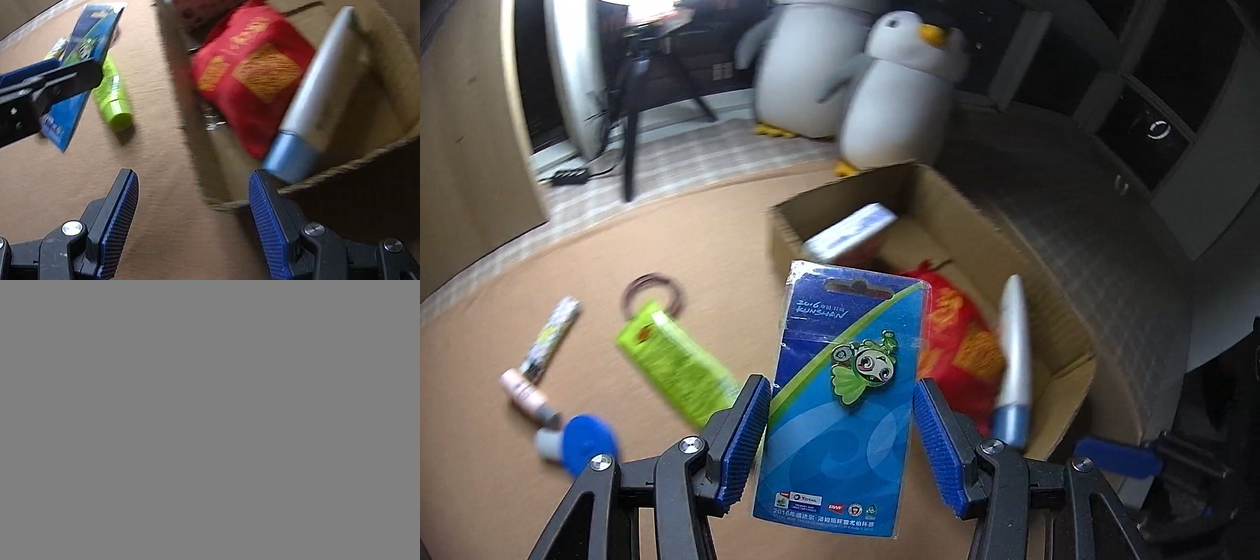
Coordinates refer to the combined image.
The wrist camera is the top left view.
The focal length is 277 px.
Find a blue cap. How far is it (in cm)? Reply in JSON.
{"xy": [290, 157], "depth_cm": 16.8}
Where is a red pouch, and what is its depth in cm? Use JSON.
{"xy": [248, 72], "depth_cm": 19.6}
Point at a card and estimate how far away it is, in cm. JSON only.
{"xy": [90, 35], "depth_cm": 18.2}
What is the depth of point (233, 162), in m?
0.23
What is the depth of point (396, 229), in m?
0.15
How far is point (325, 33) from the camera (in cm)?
24.1
